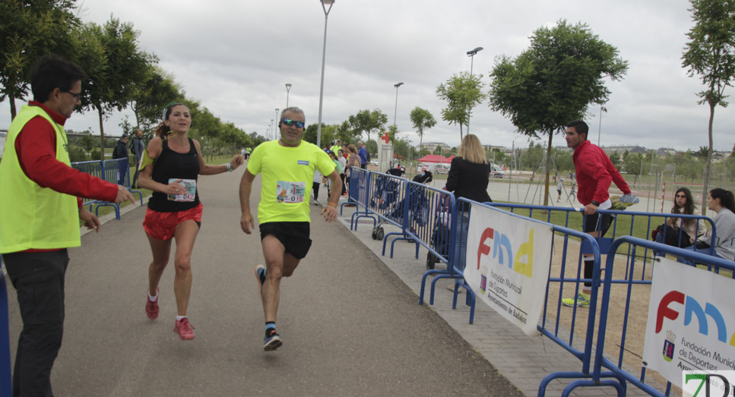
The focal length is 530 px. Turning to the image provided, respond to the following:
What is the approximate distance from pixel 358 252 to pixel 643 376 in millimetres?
5893

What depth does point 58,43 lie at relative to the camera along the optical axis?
41.9ft

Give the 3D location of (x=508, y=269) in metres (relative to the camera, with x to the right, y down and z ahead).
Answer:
(1.11, 0.56, 4.17)

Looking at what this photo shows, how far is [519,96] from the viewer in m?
16.9

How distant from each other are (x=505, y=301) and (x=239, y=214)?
31.9 ft

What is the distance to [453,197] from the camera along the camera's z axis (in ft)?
19.3

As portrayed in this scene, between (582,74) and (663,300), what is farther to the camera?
(582,74)

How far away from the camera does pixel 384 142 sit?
74.1 feet

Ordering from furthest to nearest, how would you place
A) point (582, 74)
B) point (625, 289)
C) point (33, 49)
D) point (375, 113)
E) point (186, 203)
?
1. point (375, 113)
2. point (582, 74)
3. point (33, 49)
4. point (625, 289)
5. point (186, 203)

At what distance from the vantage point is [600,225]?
6148mm

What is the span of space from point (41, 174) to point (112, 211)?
408 inches

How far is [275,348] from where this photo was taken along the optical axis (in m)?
3.99

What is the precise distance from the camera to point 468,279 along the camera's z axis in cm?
507

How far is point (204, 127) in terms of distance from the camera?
51.8 m

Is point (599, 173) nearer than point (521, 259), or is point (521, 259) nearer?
point (521, 259)

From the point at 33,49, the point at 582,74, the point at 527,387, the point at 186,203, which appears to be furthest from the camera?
the point at 582,74

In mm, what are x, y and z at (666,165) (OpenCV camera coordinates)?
(10670, -1192, 18709)

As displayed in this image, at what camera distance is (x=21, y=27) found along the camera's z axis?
39.1ft

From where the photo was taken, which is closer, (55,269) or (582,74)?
(55,269)

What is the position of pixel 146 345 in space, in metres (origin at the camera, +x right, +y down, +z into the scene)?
(-1.75, 1.17, 4.22)

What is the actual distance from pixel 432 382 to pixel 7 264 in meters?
2.74

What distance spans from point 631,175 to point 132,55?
32563 mm

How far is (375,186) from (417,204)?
3.09 meters
